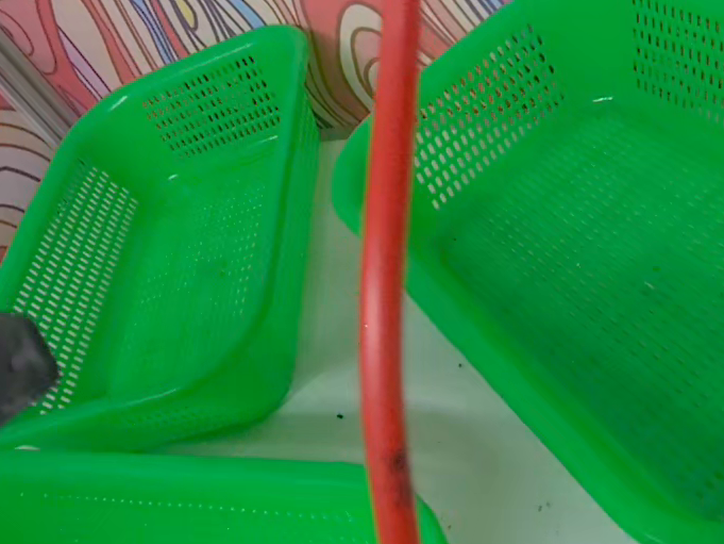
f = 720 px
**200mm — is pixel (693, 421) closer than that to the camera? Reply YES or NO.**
NO

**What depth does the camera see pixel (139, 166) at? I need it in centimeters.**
Somewhere near 74.6cm.

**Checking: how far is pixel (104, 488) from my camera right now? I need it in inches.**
Roughly 16.5in from the viewpoint.

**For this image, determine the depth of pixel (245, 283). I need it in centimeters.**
Approximately 61.3cm.

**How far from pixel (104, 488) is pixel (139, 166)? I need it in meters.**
~0.398m

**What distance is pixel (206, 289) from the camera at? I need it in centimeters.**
Maybe 63.1cm.

